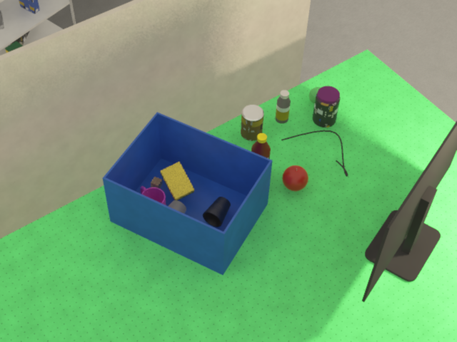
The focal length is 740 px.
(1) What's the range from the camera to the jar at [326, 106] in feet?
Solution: 8.2ft
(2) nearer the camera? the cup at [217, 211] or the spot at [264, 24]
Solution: the cup at [217, 211]
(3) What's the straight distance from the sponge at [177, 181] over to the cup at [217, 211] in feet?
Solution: 0.5ft
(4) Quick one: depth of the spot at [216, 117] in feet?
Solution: 10.4ft
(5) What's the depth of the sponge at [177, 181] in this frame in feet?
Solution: 7.5ft
